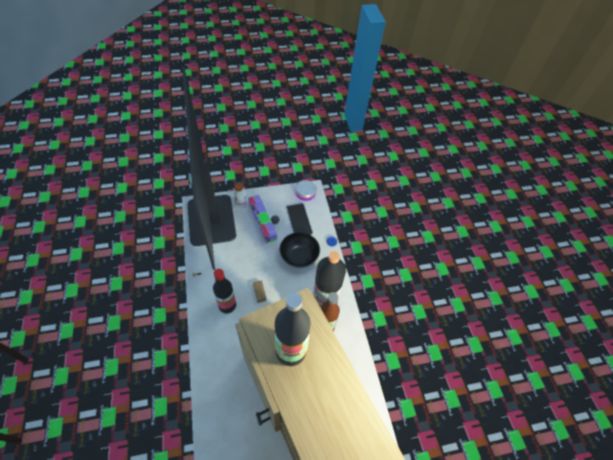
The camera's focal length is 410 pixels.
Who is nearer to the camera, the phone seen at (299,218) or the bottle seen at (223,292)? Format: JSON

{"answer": "bottle"}

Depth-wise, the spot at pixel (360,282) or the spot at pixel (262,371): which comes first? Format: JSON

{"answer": "spot at pixel (262,371)"}

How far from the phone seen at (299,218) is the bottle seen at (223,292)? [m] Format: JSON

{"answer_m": 0.47}

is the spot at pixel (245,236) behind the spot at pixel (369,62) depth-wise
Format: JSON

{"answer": false}

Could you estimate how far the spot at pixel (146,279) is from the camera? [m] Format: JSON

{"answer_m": 2.36}

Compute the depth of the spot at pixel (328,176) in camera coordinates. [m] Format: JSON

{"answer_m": 2.87}

